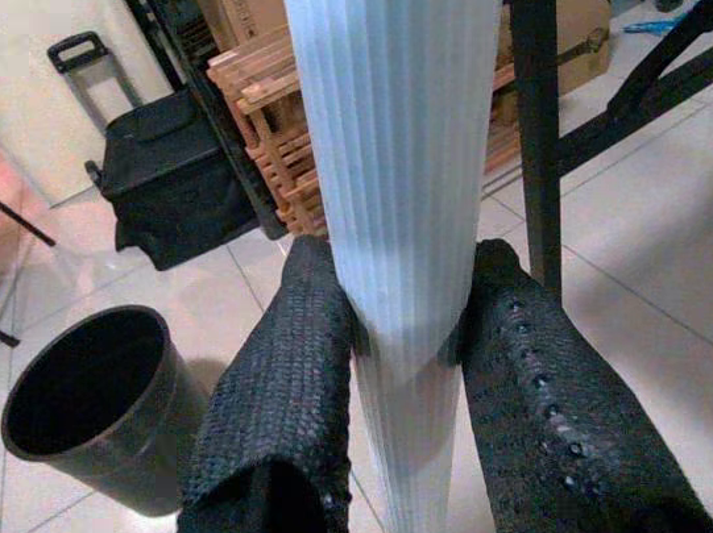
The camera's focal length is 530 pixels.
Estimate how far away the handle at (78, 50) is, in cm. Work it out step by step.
Physical size: about 14.6 cm
Edges: (53, 63), (100, 39)
Size in the image = sqrt((100 - 53)^2 + (63 - 39)^2) = 53 px
Distance = focal length * physical size / size in the image = 530 * 14.6 / 53 = 146.0 cm
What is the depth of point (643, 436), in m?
0.057
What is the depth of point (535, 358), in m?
0.064
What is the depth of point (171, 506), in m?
0.830
